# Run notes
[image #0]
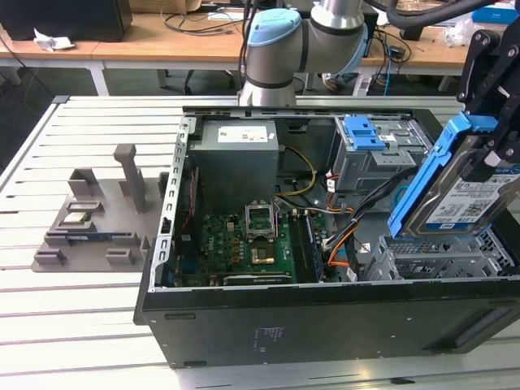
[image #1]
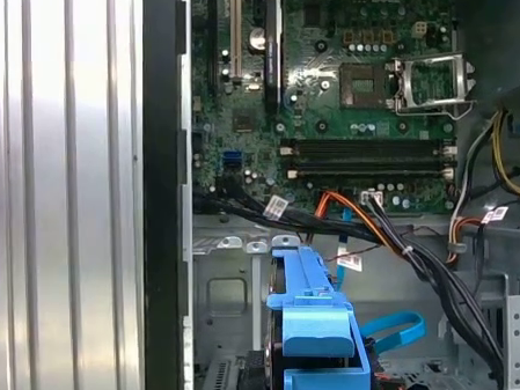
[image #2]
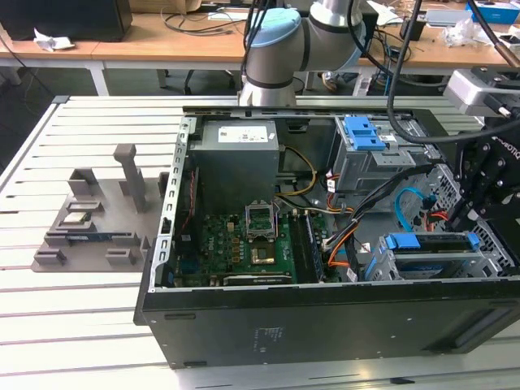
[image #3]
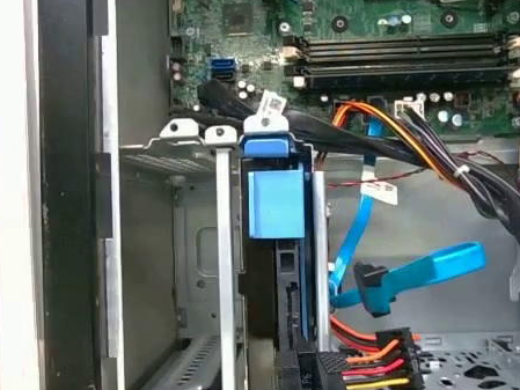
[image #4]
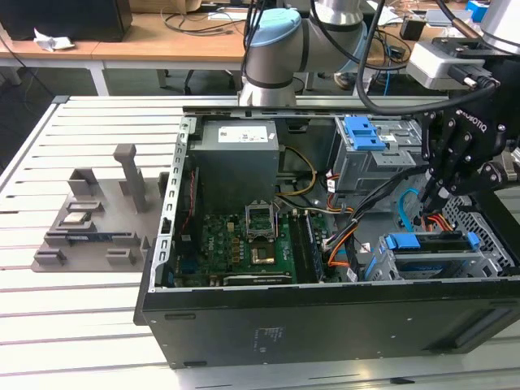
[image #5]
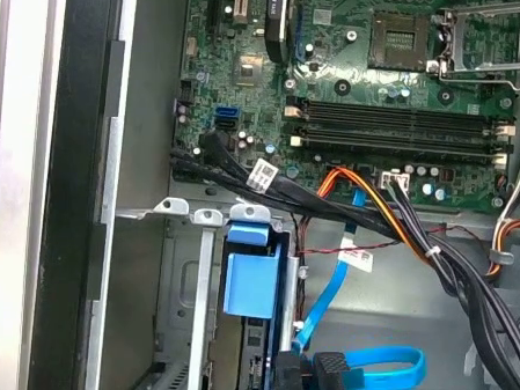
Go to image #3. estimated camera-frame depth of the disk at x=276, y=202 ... 17.7cm
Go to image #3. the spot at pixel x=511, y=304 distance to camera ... 31.9cm
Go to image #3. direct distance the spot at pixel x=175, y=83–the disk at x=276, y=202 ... 17.7cm
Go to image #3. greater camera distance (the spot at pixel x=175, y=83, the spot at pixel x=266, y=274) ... The spot at pixel x=175, y=83
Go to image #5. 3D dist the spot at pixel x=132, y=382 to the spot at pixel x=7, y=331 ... 14.4cm
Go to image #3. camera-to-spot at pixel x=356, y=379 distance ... 16.6cm
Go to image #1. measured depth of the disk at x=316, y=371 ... 11.7cm
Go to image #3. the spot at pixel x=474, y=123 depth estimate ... 30.7cm
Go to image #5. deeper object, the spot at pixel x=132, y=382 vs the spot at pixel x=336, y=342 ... The spot at pixel x=336, y=342
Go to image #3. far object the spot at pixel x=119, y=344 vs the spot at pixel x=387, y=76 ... The spot at pixel x=387, y=76
